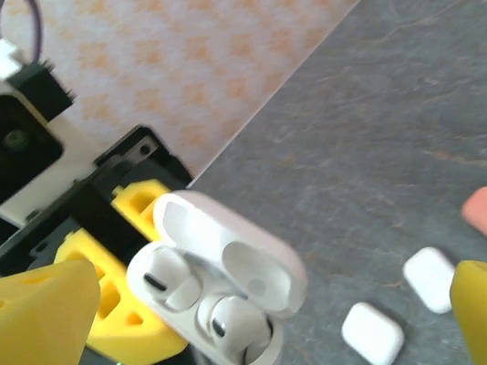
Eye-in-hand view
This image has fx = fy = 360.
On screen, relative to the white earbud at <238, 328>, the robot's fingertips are higher.
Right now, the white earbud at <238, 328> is 22 millimeters from the gripper tips.
